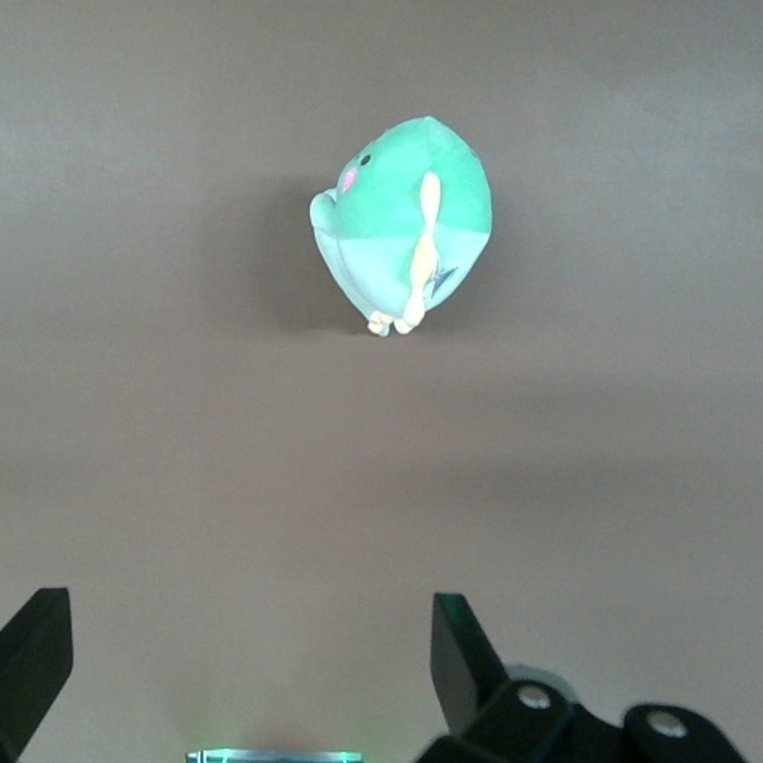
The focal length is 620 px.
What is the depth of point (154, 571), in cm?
62.2
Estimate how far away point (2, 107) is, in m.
0.527
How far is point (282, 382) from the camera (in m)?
0.581
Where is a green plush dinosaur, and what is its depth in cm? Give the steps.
Pixel: (401, 226)
Edges: (348, 162), (460, 281)
Size in the image = √((460 - 348)² + (281 - 162)²) = 163 px
Physical size ≈ 10.7 cm
Depth = focal length · physical size / size in the image = 620 · 10.7 / 163 = 40.7 cm
